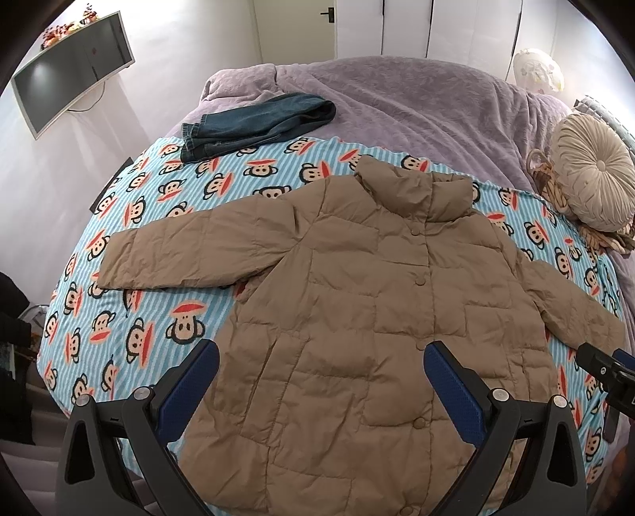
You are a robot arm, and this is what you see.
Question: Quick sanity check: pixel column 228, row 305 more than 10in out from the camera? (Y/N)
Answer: Y

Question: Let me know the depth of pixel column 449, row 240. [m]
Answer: roughly 0.399m

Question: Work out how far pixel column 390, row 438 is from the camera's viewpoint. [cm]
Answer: roughly 22.7cm

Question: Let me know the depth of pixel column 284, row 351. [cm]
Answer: roughly 29.7cm

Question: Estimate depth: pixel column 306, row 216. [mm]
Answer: roughly 396mm

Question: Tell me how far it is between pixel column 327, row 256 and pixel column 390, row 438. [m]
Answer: roughly 0.267m

